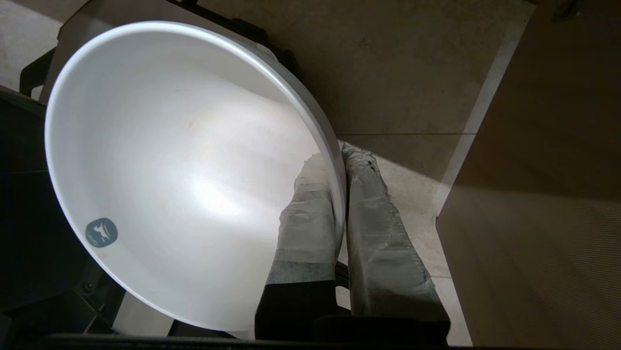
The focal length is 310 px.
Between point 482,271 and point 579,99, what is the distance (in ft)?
0.700

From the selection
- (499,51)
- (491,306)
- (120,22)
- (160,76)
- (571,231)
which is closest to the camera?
(160,76)

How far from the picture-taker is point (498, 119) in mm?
486

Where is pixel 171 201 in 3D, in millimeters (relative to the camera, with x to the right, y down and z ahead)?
(-72, 13, 159)

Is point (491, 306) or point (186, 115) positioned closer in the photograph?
point (186, 115)

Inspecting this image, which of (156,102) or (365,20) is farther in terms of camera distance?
(365,20)

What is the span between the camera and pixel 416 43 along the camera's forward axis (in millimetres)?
585

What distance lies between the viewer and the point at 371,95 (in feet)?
2.057

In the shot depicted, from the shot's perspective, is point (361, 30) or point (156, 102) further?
point (361, 30)

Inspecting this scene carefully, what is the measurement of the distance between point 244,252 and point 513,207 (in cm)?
33.2

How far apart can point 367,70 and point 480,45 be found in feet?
0.672

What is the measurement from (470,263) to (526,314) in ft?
0.482

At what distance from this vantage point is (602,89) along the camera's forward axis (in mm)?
279

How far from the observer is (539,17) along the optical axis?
18.12 inches

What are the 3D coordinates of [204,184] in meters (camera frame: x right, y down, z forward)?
(-0.057, 0.005, 0.164)

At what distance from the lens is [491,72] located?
0.573m

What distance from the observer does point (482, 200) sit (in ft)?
1.472

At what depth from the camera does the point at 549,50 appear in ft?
1.311

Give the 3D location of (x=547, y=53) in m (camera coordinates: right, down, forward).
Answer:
(0.302, -0.157, 0.401)

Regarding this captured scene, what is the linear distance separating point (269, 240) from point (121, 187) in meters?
0.074

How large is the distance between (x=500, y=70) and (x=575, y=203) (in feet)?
1.290

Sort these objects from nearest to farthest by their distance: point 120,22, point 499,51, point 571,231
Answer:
1. point 571,231
2. point 120,22
3. point 499,51

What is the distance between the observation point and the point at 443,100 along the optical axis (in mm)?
603
